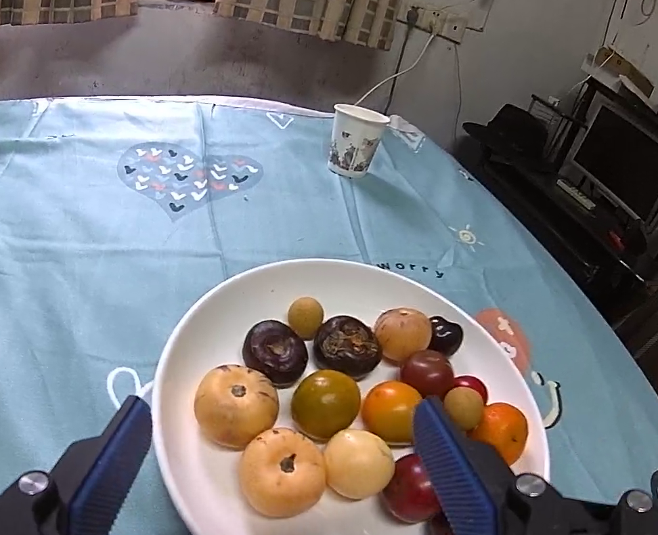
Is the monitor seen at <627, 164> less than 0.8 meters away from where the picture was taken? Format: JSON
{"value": false}
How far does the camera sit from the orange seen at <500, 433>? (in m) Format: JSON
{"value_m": 0.228}
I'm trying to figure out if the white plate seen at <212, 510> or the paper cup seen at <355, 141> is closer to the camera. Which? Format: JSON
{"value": "white plate"}
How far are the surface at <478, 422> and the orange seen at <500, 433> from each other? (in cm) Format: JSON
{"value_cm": 1.6}
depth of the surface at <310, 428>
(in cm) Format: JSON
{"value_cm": 21.5}
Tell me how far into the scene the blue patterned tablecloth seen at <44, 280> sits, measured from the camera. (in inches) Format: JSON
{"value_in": 10.2}
